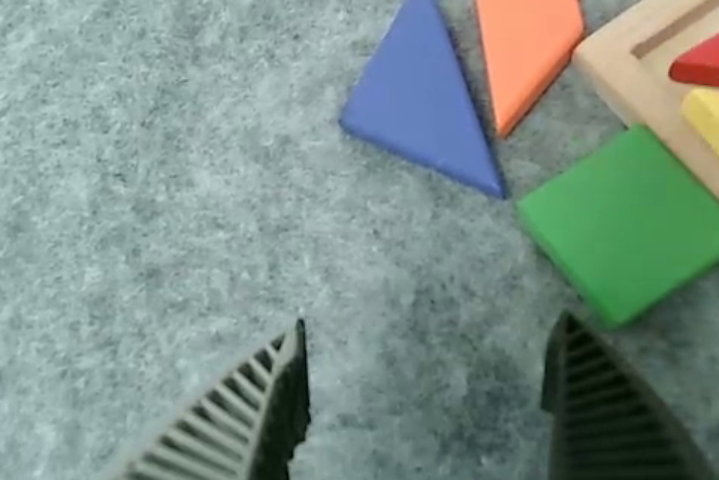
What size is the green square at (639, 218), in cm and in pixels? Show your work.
Real size: about 3.6 cm
Edge pixels: (561, 270), (697, 180)
Size in pixels = sqrt((697 - 561)^2 + (270 - 180)^2) = 163 px
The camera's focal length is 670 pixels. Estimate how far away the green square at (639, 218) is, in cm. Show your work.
Depth = focal length * real size / size in pixels = 670 * 3.6 / 163 = 14.8 cm
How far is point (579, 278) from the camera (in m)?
0.15
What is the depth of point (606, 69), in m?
0.17
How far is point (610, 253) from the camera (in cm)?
14.9
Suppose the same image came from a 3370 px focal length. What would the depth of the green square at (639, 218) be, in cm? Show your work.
Depth = focal length * real size / size in pixels = 3370 * 3.6 / 163 = 74.4 cm
